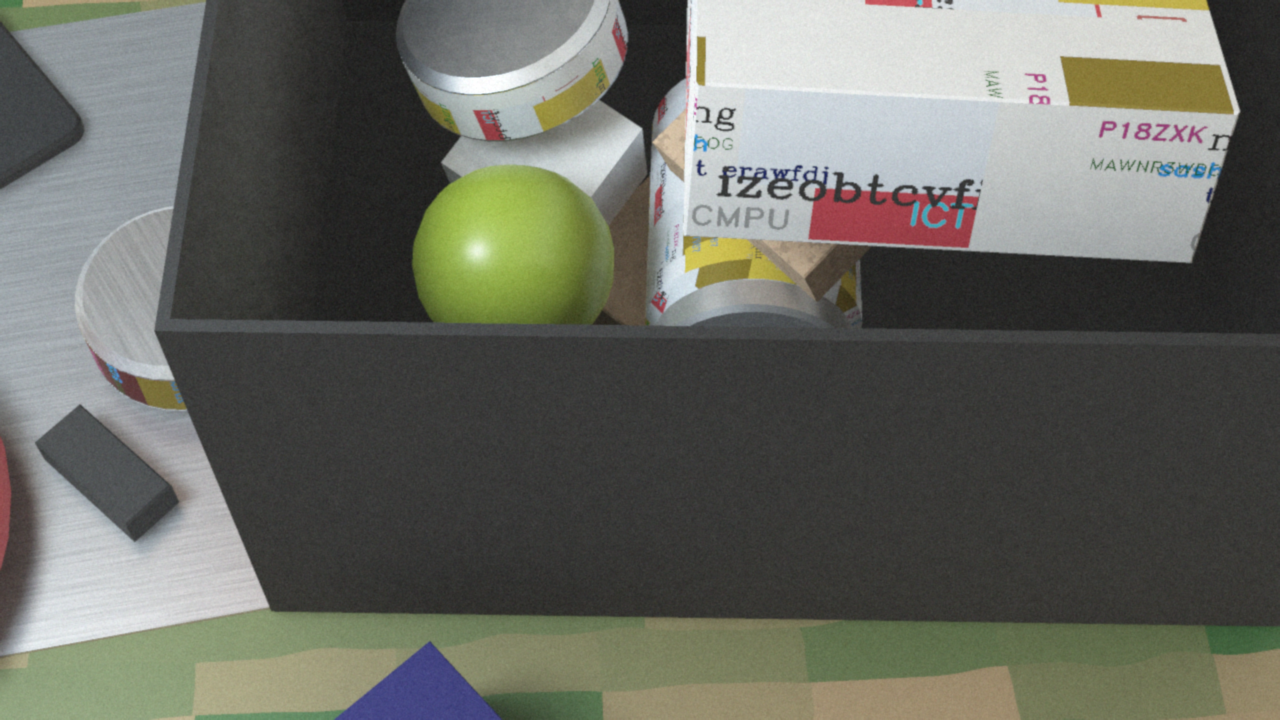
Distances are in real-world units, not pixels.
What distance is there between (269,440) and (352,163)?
260 millimetres

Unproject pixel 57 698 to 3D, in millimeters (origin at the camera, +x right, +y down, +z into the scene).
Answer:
(-227, 132, 782)

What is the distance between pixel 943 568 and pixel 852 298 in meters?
0.106

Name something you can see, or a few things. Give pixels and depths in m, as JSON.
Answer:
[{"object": "block", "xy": [107, 472], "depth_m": 0.809}]

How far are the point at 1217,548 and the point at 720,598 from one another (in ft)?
0.612

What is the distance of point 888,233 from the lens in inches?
25.68

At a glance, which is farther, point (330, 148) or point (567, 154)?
point (330, 148)

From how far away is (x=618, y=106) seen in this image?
916 millimetres

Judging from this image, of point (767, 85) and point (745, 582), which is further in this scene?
point (745, 582)

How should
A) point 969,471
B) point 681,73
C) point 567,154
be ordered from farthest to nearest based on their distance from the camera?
1. point 681,73
2. point 567,154
3. point 969,471

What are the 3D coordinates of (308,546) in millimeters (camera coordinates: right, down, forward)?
(-122, 69, 742)

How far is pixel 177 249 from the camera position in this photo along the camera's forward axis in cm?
62.1

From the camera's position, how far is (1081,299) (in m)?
0.865

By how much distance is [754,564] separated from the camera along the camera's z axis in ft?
2.460

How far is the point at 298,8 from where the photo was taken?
81.6 cm

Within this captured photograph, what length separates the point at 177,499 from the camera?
818 mm

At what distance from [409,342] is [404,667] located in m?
0.164

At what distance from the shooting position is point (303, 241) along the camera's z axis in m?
0.834
